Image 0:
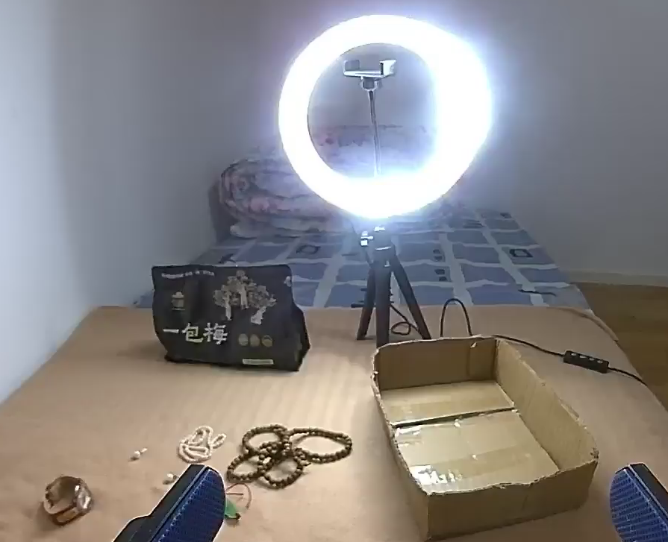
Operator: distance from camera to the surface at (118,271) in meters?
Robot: 0.962m
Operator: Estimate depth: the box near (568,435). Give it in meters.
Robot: 0.380m
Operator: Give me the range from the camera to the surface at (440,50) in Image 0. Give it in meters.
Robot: 0.493m
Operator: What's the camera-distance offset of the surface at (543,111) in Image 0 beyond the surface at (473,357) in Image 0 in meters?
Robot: 1.058m
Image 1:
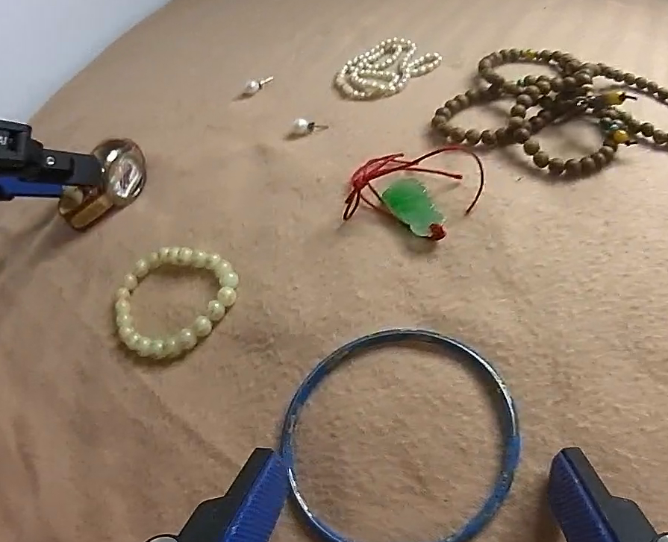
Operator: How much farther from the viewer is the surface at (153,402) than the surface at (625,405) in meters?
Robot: 0.051m
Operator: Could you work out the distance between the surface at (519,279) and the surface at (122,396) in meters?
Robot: 0.154m
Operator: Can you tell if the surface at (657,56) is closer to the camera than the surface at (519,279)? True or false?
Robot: false
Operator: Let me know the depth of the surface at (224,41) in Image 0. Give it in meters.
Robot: 1.409m
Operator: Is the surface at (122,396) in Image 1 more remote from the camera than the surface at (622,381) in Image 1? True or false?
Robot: true
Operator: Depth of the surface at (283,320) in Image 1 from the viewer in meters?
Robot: 0.160m
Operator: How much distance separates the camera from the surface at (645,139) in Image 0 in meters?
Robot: 1.552m
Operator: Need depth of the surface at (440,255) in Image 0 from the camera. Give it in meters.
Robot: 1.161m
